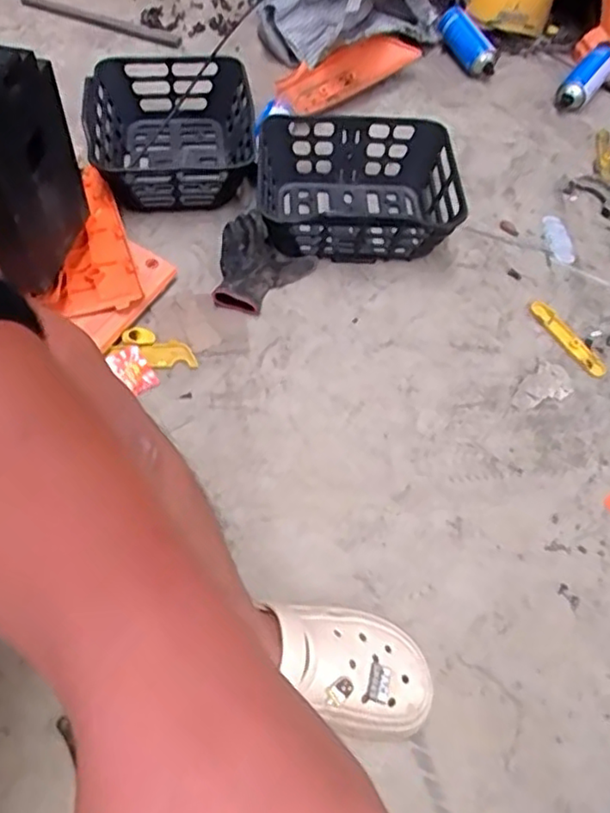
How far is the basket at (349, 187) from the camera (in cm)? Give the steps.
Edge pixels: (257, 187), (463, 189)
Physical size ≈ 34.2 cm
Size in the image = √((463 − 257)² + (189 − 187)²) = 206 px
Focal length ≈ 640 px
Depth = focal length × physical size / size in the image = 640 × 34.2 / 206 = 106.3 cm
